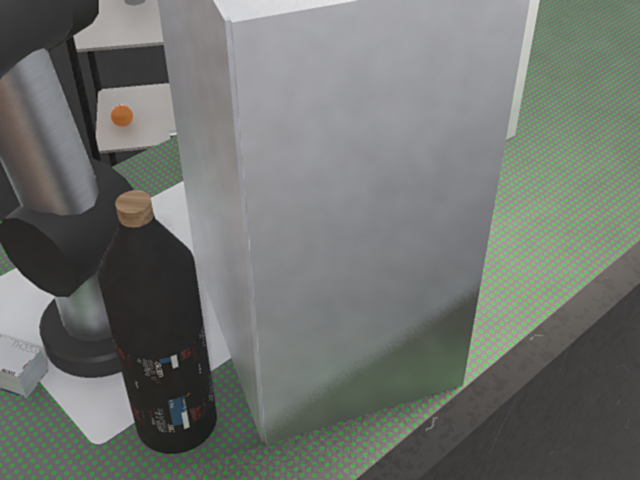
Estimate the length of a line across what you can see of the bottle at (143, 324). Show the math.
Physical size ≈ 8.4 cm
Endpoints: (112, 333), (201, 310)
Size in the image = √((201 − 112)² + (333 − 310)²) = 92 px
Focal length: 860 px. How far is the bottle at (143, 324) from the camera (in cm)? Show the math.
Distance = focal length × physical size ÷ size in the image = 860 × 8.4 ÷ 92 = 78.5 cm
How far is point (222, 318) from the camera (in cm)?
99.2
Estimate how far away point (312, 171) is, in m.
0.687
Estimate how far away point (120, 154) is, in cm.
280.3
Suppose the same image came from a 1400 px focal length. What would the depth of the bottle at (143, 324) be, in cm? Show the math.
Distance = focal length × physical size ÷ size in the image = 1400 × 8.4 ÷ 92 = 127.8 cm
